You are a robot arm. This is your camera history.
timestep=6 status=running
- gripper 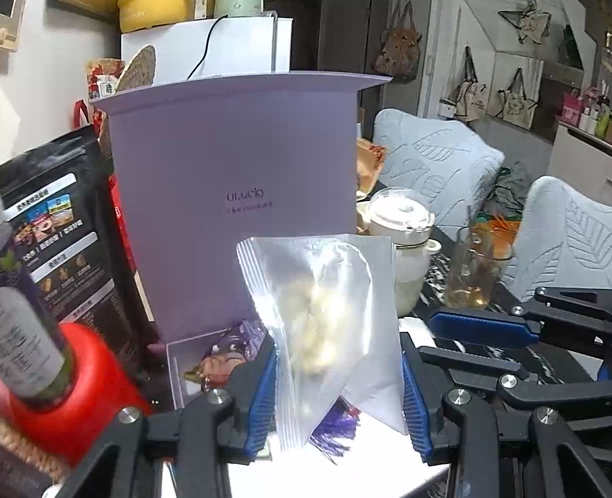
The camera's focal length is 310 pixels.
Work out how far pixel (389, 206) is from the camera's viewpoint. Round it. The picture puts pixel (389, 206) at a depth of 13 in.
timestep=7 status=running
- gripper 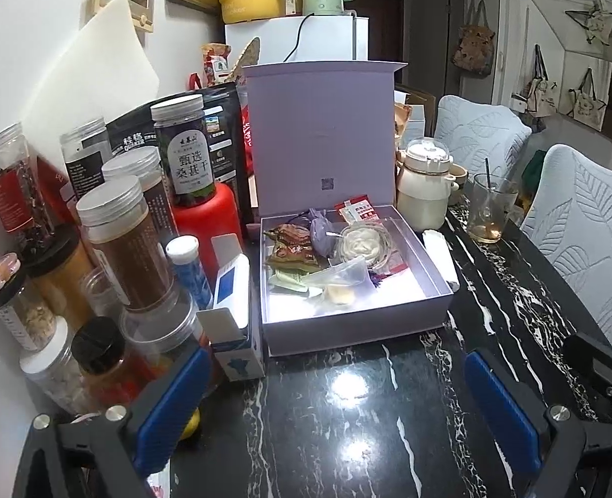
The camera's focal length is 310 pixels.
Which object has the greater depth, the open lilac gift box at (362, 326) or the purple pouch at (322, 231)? Comparing the open lilac gift box at (362, 326) with the purple pouch at (322, 231), the object at greater depth is the purple pouch.
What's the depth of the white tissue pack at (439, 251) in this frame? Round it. From where the picture was taken, the white tissue pack at (439, 251) is about 18 in away.
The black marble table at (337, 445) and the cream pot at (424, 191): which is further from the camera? Seen from the camera, of the black marble table at (337, 445) and the cream pot at (424, 191) the further one is the cream pot.
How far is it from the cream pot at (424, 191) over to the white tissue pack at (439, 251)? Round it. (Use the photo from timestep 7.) The direct distance between the cream pot at (424, 191) and the white tissue pack at (439, 251) works out to 4 in.
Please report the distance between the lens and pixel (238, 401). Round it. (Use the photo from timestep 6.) Pixel (238, 401) sits 3 in from the camera.
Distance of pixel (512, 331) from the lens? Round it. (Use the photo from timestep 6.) Pixel (512, 331) is at a depth of 5 in.
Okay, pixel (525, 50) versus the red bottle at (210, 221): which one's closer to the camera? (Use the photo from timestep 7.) Comparing pixel (525, 50) with the red bottle at (210, 221), the nearer to the camera is the red bottle at (210, 221).
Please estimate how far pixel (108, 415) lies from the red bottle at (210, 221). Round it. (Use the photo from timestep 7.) The vector from pixel (108, 415) to the red bottle at (210, 221) has a length of 11 in.
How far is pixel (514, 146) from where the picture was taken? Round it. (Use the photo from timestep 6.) The distance between the lens and pixel (514, 146) is 70 in.
